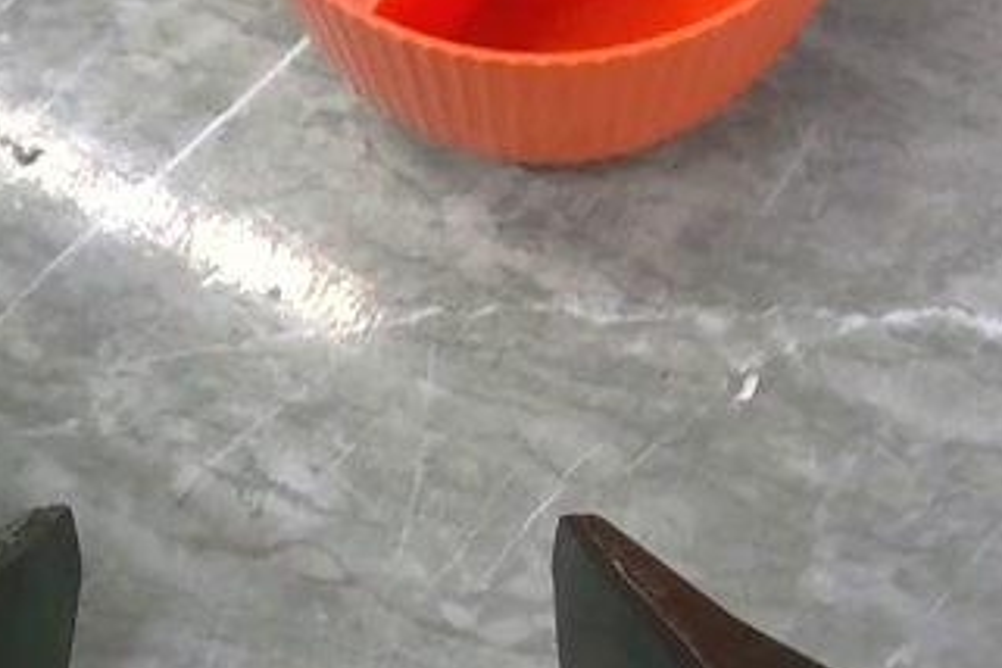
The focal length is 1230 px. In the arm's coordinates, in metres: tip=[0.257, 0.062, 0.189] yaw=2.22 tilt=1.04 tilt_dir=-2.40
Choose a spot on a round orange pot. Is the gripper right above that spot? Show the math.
Round orange pot: pixel (579, 82)
Spot straight below the gripper: (450, 564)
Error right in the picture: about 0.036 m
Error up in the picture: about 0.096 m
Picture right, in the arm's axes = (cos(yaw), sin(yaw)) = (cos(2.22), sin(2.22)) = (-0.605, 0.797)
Picture up, in the arm's axes = (-sin(yaw), cos(yaw)) = (-0.797, -0.605)
Move = error right * picture right + error up * picture up = 0.036 * (-0.605, 0.797) + 0.096 * (-0.797, -0.605) = (-0.098, -0.029) m
Goal = tip + move = (0.257, 0.062) + (-0.098, -0.029) = (0.159, 0.033) m
Distance to move = sqrt((-0.098)^2 + (-0.029)^2) = 0.102 m
Lined up (within 0.02 m)? 0.102 >= 0.02, so no
